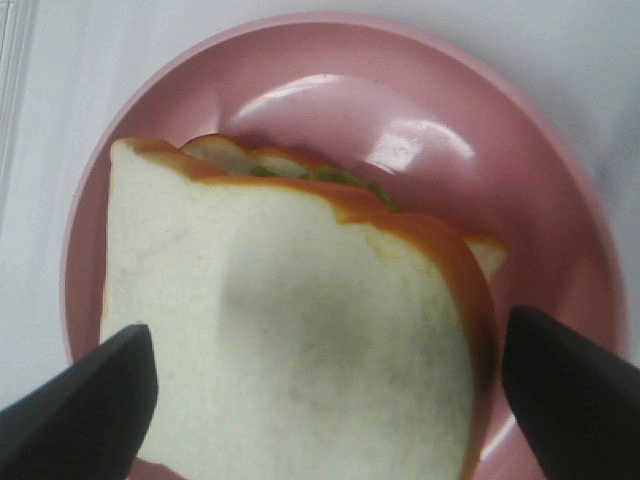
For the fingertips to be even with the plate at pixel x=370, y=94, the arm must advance 3.3 inches.
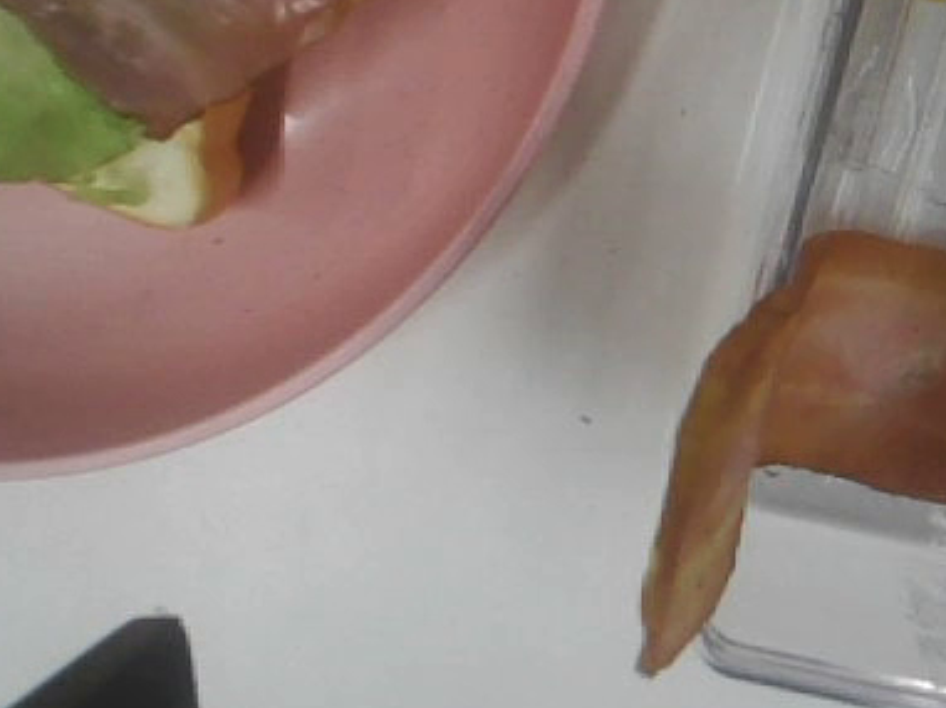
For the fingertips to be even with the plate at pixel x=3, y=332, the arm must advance 3.8 inches.
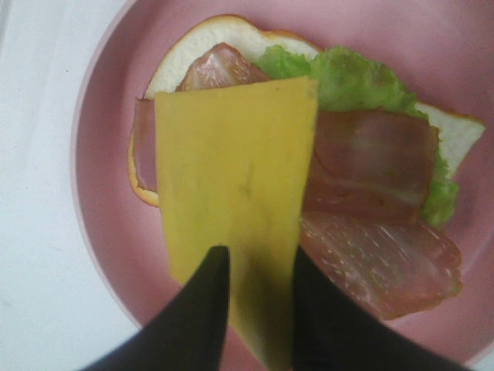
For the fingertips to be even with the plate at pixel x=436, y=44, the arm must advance 2.7 inches.
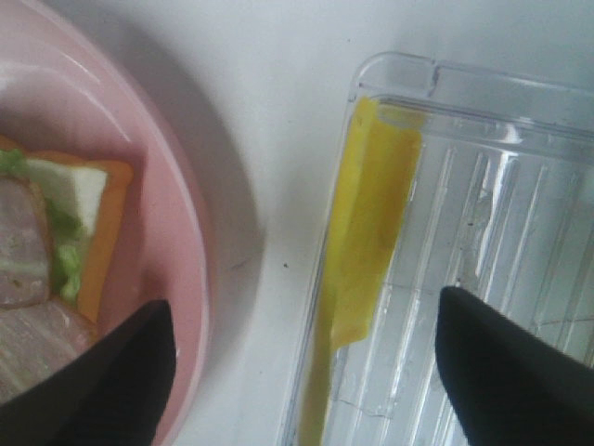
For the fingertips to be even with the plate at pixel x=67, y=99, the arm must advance 2.8 inches.
